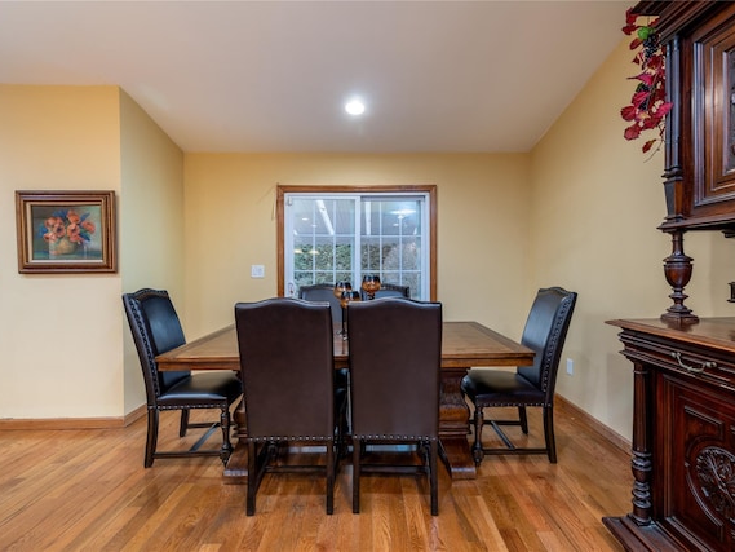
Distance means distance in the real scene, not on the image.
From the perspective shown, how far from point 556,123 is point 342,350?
2.70m

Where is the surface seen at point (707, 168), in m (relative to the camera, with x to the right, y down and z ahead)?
(1.13, -0.36, 1.17)

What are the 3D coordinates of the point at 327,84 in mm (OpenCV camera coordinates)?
(-293, -1411, 2655)

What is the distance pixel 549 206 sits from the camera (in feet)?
10.4

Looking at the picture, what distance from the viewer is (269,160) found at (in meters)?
3.61

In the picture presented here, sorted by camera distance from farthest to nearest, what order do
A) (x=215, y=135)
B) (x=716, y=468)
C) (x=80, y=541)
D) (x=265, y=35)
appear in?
1. (x=215, y=135)
2. (x=265, y=35)
3. (x=80, y=541)
4. (x=716, y=468)

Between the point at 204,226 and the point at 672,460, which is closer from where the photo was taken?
the point at 672,460

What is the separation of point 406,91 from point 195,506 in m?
2.92

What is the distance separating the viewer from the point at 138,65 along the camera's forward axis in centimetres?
245

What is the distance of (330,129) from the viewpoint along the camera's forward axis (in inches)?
126

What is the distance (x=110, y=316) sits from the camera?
265 cm

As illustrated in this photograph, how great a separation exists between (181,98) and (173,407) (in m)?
2.27

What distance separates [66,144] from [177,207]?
968 mm

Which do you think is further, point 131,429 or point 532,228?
point 532,228

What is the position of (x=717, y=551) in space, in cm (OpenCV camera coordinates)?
(106, 83, 106)

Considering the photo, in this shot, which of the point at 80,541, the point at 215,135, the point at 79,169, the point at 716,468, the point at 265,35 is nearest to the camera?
the point at 716,468

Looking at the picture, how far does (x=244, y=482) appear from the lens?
1.96 meters

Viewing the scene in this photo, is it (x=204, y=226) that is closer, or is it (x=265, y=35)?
(x=265, y=35)

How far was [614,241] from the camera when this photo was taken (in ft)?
7.56

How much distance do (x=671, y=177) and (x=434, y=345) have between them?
3.52ft

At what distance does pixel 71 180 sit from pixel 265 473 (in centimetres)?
245

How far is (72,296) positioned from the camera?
8.67 feet

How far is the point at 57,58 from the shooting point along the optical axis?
2390 mm
